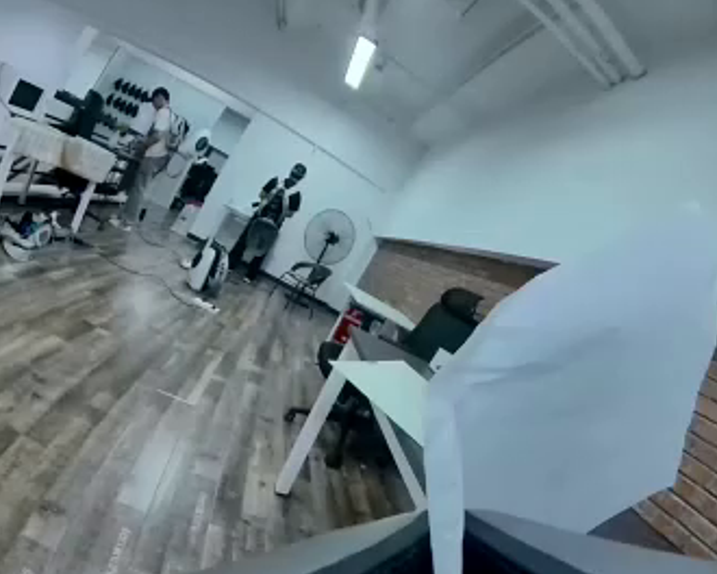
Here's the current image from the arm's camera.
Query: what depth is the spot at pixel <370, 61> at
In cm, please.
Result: 339.5 cm.
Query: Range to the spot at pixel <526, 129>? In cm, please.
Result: 231.7 cm.
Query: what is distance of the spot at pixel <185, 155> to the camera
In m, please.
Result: 3.714 m.
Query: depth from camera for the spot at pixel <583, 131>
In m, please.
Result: 1.641 m.
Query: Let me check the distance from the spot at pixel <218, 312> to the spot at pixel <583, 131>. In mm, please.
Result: 2962 mm.
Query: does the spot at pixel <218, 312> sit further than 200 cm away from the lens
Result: Yes.
